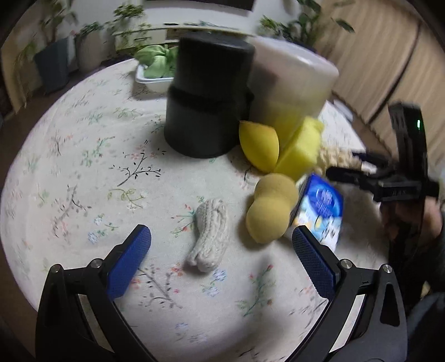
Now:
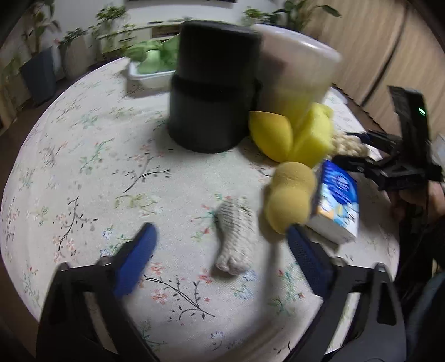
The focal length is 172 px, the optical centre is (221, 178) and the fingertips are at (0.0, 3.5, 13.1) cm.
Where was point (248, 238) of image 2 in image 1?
[218, 238]
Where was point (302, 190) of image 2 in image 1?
[284, 201]
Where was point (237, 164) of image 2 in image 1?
[224, 171]
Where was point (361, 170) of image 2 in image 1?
[356, 181]
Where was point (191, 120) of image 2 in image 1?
[183, 126]
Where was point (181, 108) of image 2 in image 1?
[176, 115]
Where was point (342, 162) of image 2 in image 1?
[337, 173]
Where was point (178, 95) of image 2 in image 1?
[174, 103]
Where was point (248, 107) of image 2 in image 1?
[238, 118]
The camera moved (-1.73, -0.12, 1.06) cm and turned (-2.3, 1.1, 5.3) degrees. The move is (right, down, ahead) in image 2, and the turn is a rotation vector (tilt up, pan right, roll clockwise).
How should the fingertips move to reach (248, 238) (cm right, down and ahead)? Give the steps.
Match in image 1: (218, 238)
Lens distortion: small
Corrected for the turn = (218, 238) rotated by (2.3, -1.1, -5.3) degrees = (220, 231)
Disparity in x = 220 - 248 = -28 px
Pixels from centre = 220 - 221 = -1 px
Depth = (focal length * move right - pixels from centre * move ahead) / disparity = (172 * (-1.73) - (-1) * 1.06) / (-28) = (-297.56 - (-1.06)) / (-28) = -296.5 / (-28) = 10.6 cm
Right of the camera ≈ 1.8 cm
Down from the camera ≈ 3.9 cm
From the fingertips = (right, down, depth) - fingertips = (1.8, 3.9, 10.6) - (0.0, 3.5, 13.1) = (1.8, 0.4, -2.5) cm
Is that point where the fingertips would close? maybe
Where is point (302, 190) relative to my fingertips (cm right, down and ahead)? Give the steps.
Match in image 1: (284, 201)
Lens distortion: too large to triangulate
Estimated depth ≈ 11.7 cm
Right of the camera ≈ 6.0 cm
Down from the camera ≈ 0.9 cm
From the fingertips = (right, down, depth) - fingertips = (6.0, 0.9, 11.7) - (0.0, 3.5, 13.1) = (6.0, -2.6, -1.4) cm
Is that point where the fingertips would close? no
